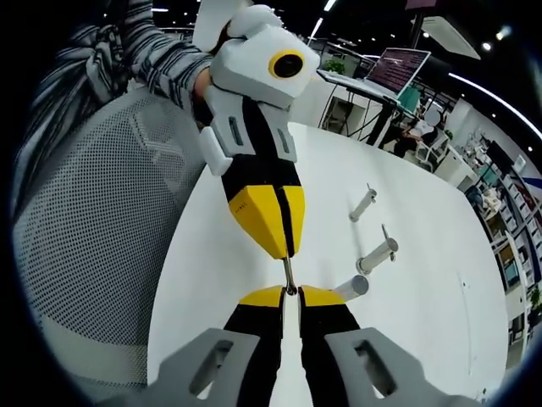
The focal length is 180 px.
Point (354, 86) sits 404 mm from the camera.
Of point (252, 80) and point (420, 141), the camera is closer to point (252, 80).
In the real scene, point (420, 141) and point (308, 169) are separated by 2323 mm, point to point.
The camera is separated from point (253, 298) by 90 mm.
